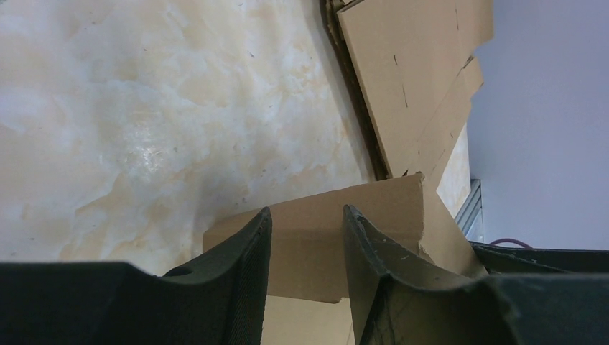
pixel x=103, y=70 camera depth	15.4cm
estimated 3D distance, pixel x=103, y=70 to pixel x=226, y=323	14.8cm
pixel x=159, y=146 camera depth	17.7cm
shallower of pixel x=47, y=317 and pixel x=362, y=187	pixel x=47, y=317
deeper of pixel x=52, y=132 and pixel x=226, y=323	pixel x=52, y=132
camera depth of pixel x=100, y=45	15.2cm
